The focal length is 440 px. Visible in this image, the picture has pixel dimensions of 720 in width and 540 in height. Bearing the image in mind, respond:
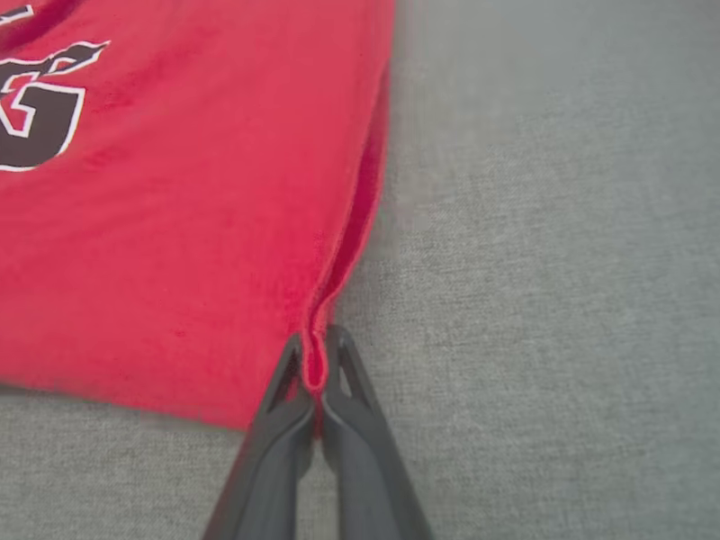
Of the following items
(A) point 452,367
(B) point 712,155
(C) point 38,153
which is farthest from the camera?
(C) point 38,153

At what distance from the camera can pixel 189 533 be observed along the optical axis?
4.26 inches

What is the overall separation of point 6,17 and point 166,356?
221 mm

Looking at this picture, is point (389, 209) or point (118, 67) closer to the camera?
point (389, 209)

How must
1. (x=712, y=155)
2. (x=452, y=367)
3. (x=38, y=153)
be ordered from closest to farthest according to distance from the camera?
(x=452, y=367), (x=712, y=155), (x=38, y=153)

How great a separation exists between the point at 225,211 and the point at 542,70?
0.121 m

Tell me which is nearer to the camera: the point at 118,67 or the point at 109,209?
the point at 109,209

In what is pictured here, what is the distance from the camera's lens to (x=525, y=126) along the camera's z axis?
0.155m

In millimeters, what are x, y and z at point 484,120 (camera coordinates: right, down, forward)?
(41, -50, 158)

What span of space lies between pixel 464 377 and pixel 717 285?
70mm

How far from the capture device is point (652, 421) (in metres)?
0.110

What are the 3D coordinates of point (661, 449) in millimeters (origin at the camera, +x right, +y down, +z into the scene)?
(70, 42, 107)

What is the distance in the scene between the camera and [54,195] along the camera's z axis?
154 millimetres

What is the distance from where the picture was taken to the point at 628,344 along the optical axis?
4.67 inches

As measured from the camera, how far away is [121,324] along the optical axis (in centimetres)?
12.9

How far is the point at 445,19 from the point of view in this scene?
18.7cm

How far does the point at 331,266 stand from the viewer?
12.8 cm

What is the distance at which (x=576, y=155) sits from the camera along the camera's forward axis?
0.482 feet

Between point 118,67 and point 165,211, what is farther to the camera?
point 118,67

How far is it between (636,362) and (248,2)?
0.197 metres

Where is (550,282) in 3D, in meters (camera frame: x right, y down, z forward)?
(0.052, 0.004, 0.128)

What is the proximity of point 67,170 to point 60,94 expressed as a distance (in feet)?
0.144
